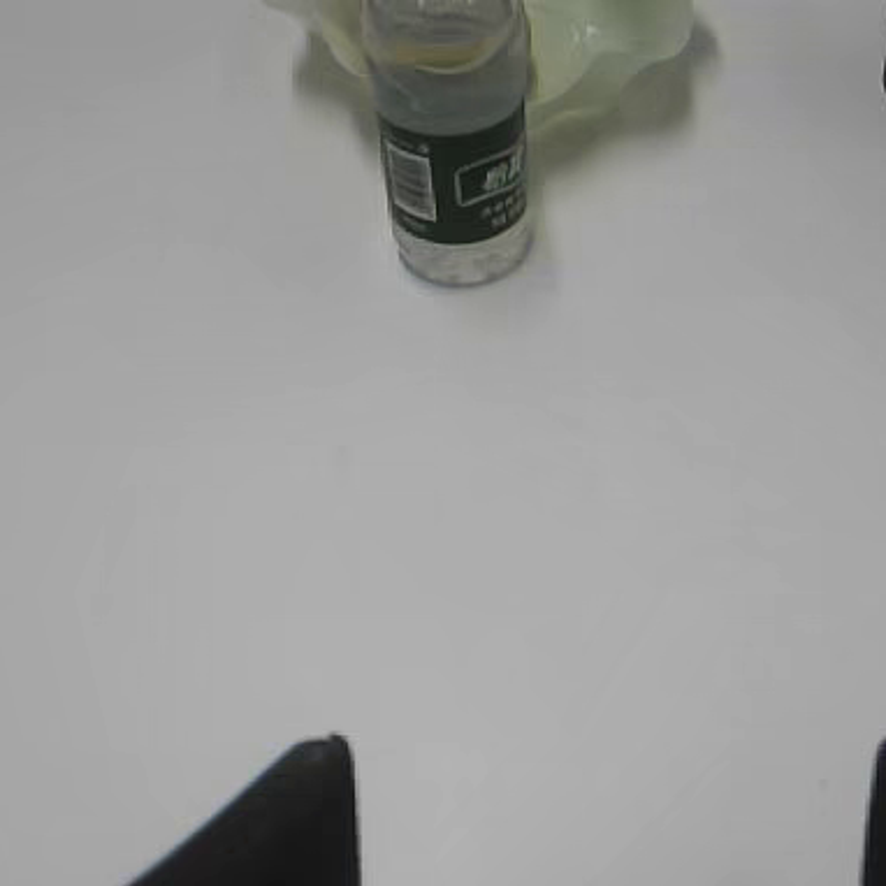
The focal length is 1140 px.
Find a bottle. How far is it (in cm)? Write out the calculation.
Position in the image: (451, 59)
Opposite edges: (381, 142), (525, 142)
Size in pixels = 525 - 381 = 144 px
True size ≈ 5.5 cm
Distance from the camera = focal length * true size / size in pixels = 1140 * 5.5 / 144 = 43.5 cm
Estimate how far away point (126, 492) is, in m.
0.421
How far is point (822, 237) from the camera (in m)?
0.506
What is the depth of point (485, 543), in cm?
40.9
